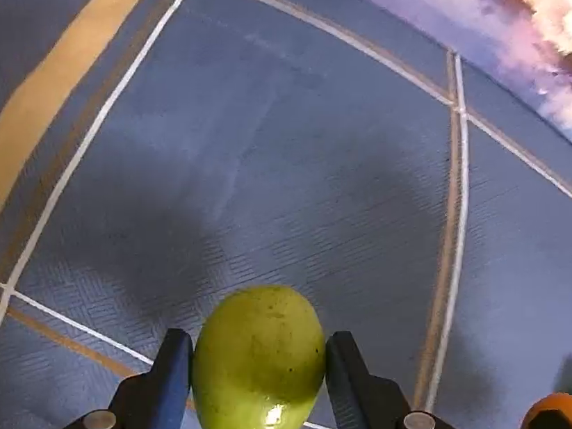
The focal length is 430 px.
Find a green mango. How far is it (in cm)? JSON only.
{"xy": [260, 345], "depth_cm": 10.0}
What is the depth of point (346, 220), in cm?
20.4
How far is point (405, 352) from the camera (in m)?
0.190
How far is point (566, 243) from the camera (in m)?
0.261
